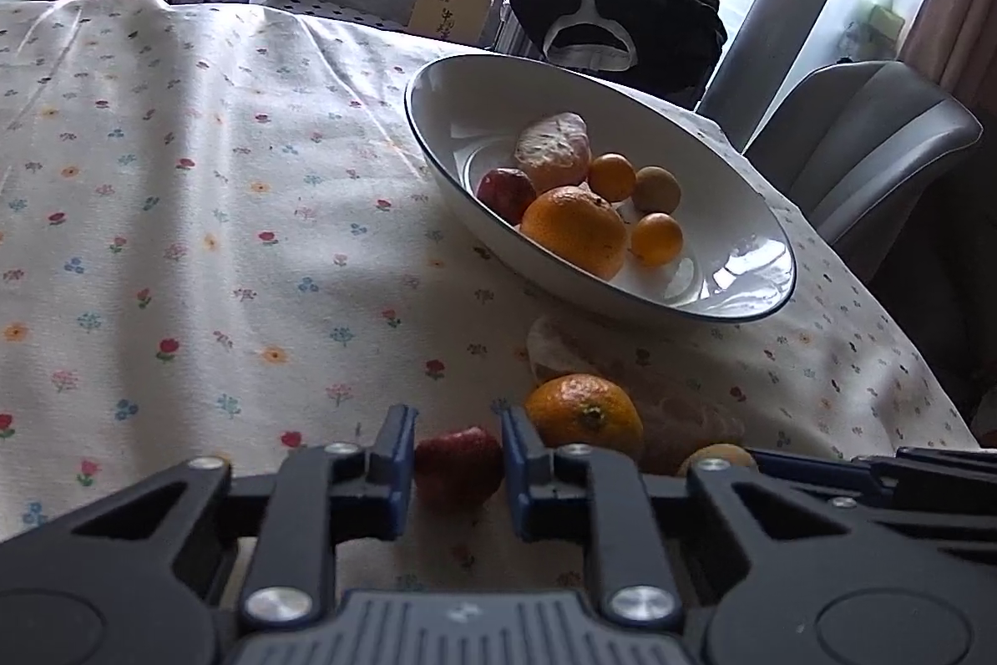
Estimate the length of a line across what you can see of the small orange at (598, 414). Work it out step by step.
Actual size ≈ 3.4 cm
Endpoints: (523, 404), (640, 421)
Size in pixels = sqrt((640 - 523)^2 + (421 - 404)^2) = 118 px
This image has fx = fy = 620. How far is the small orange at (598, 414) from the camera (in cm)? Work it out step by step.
Depth = focal length * actual size / size in pixels = 620 * 3.4 / 118 = 17.9 cm
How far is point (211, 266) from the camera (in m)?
0.197
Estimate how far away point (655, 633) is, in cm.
5.5
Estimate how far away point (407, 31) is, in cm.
231.6
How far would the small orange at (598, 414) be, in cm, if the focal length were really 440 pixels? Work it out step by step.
Depth = focal length * actual size / size in pixels = 440 * 3.4 / 118 = 12.7 cm
